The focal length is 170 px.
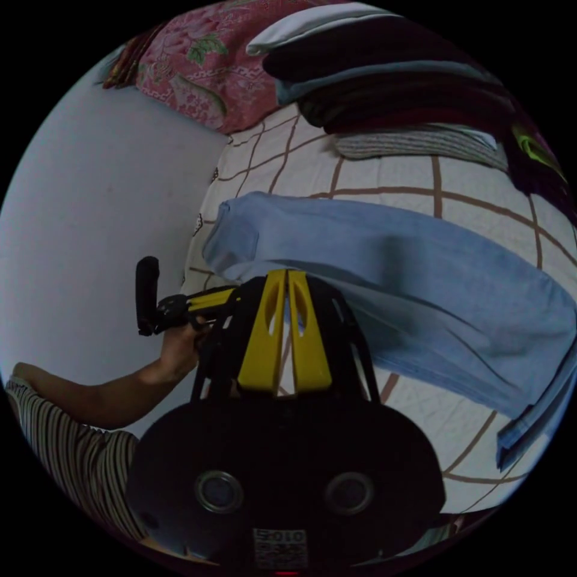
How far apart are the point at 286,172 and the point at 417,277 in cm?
46.7

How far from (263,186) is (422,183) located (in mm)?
475

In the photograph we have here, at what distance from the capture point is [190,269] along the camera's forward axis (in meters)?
0.732

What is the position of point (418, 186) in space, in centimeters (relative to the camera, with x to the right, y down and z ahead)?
(23.3, -19.7, 21.7)

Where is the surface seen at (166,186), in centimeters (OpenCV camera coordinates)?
(-57.7, -50.7, 57.0)

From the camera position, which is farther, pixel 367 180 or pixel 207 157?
pixel 207 157

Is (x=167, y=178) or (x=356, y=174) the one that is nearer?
(x=356, y=174)

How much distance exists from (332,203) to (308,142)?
0.966ft

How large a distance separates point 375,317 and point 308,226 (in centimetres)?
22.8

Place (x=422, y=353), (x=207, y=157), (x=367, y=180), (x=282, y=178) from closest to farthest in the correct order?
(x=422, y=353)
(x=367, y=180)
(x=282, y=178)
(x=207, y=157)

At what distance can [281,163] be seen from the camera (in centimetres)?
46.7

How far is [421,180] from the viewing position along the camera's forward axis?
0.693 ft

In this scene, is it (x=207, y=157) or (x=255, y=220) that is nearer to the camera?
(x=255, y=220)

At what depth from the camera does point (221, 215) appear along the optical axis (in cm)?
57.3

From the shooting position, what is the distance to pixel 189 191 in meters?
0.662

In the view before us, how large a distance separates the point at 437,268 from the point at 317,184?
1.067ft

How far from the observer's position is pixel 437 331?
185 mm

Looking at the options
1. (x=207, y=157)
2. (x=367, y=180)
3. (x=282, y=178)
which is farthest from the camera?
(x=207, y=157)

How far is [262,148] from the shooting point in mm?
552

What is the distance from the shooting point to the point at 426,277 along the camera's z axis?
0.664 feet

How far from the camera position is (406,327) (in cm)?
21.4

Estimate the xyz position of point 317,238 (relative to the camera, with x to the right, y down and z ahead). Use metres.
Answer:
(0.054, -0.113, 0.328)

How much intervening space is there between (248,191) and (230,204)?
0.086 m
